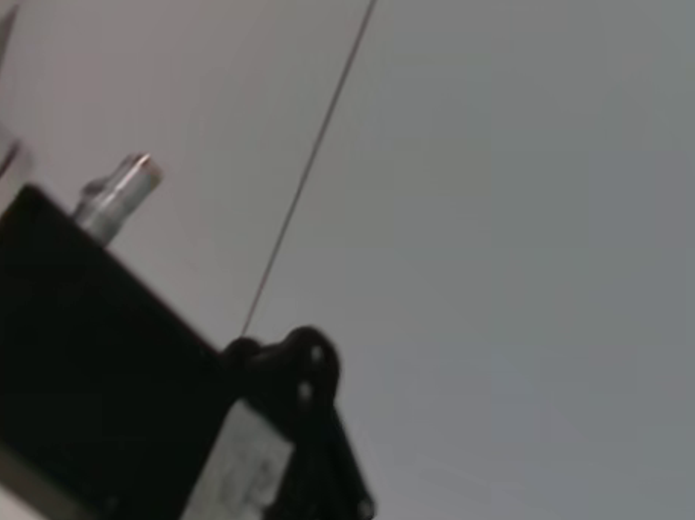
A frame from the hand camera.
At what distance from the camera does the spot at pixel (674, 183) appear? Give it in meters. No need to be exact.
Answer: 0.41 meters
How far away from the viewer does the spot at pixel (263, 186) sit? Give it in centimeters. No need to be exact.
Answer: 54 centimeters
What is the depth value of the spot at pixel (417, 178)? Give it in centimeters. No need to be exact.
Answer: 48 centimeters
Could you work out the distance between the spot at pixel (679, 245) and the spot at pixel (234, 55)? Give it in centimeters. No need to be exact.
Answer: 27 centimeters
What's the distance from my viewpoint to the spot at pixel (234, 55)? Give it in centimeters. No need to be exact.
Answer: 54 centimeters
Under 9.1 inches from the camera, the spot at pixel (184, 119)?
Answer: No
